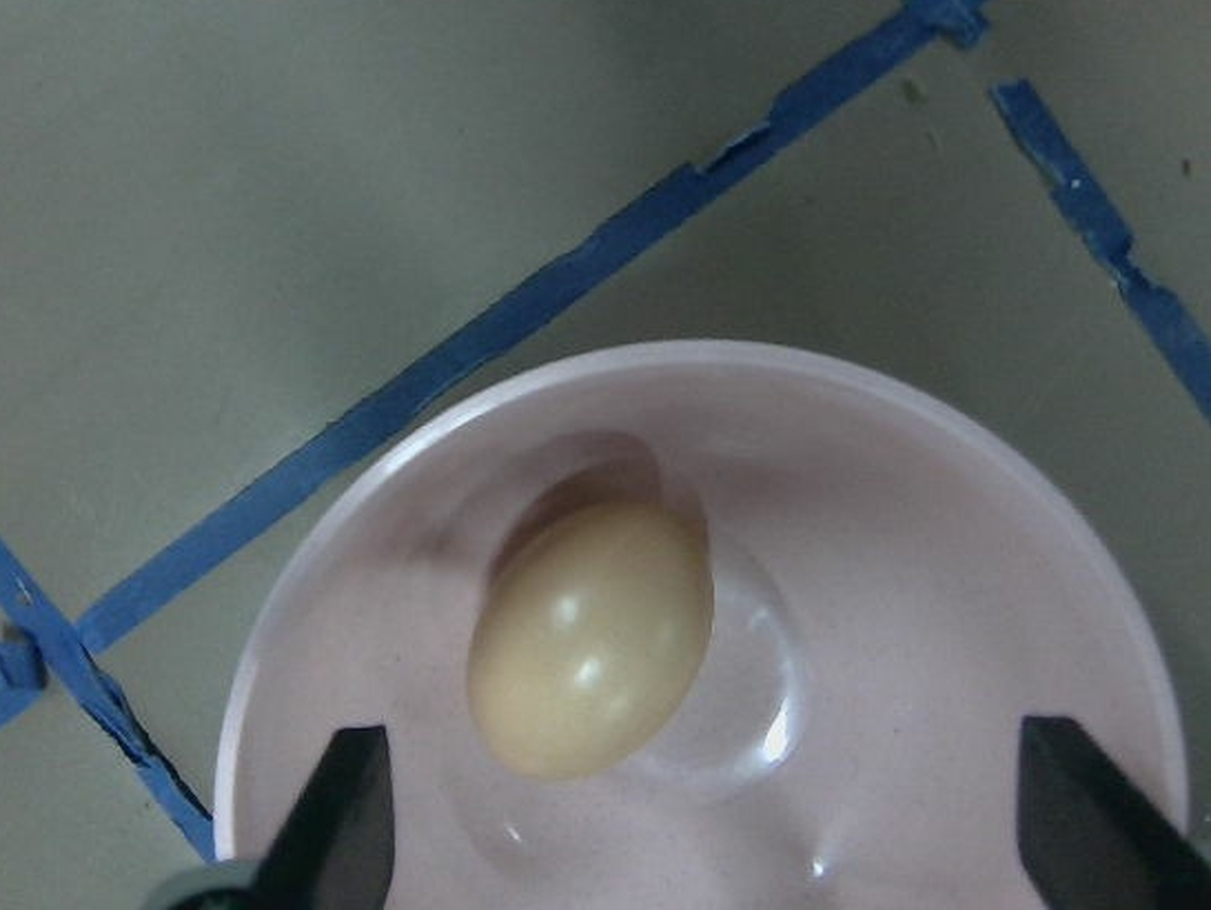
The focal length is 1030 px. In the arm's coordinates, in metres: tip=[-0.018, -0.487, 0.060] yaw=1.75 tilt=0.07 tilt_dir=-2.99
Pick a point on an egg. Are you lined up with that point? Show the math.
Egg: at (593, 631)
Spot straight below the gripper: (684, 683)
Offset right in the picture: about -0.016 m
Offset up in the picture: about 0.010 m
Picture right, in the arm's axes = (cos(yaw), sin(yaw)) = (cos(1.75), sin(1.75)) = (-0.178, 0.984)
Picture up, in the arm's axes = (-sin(yaw), cos(yaw)) = (-0.984, -0.178)
Move = offset right * picture right + offset up * picture up = -0.016 * (-0.178, 0.984) + 0.010 * (-0.984, -0.178) = (-0.007, -0.018) m
Target = tip + move = (-0.018, -0.487) + (-0.007, -0.018) = (-0.025, -0.505) m
Distance to move = sqrt((-0.007)^2 + (-0.018)^2) = 0.019 m
Lined up (within 0.02 m)? 0.019 < 0.02, so yes
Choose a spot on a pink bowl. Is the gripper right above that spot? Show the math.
Pink bowl: at (917, 598)
Spot straight below the gripper: (684, 683)
Offset right in the picture: about 0.047 m
Offset up in the picture: about 0.012 m
Picture right, in the arm's axes = (cos(yaw), sin(yaw)) = (cos(1.75), sin(1.75)) = (-0.178, 0.984)
Picture up, in the arm's axes = (-sin(yaw), cos(yaw)) = (-0.984, -0.178)
Move = offset right * picture right + offset up * picture up = 0.047 * (-0.178, 0.984) + 0.012 * (-0.984, -0.178) = (-0.020, 0.044) m
Target = tip + move = (-0.018, -0.487) + (-0.020, 0.044) = (-0.038, -0.443) m
Distance to move = sqrt((-0.020)^2 + 0.044^2) = 0.048 m
Lined up (within 0.02 m)? 0.048 >= 0.02, so no
